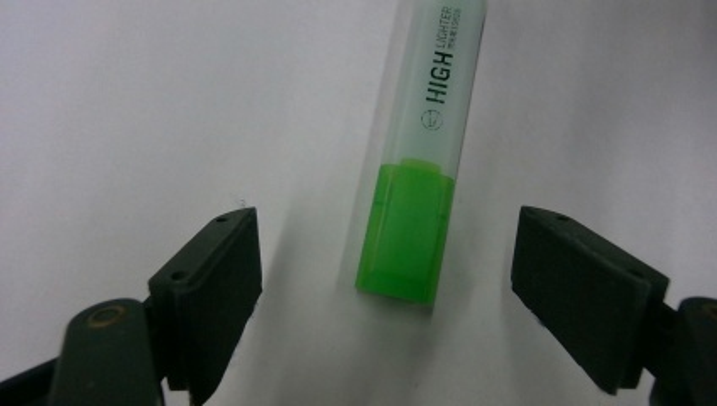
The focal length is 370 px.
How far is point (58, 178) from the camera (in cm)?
12.6
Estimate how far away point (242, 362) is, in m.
0.113
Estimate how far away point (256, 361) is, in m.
0.113
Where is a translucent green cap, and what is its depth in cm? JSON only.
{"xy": [405, 242], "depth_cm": 10.8}
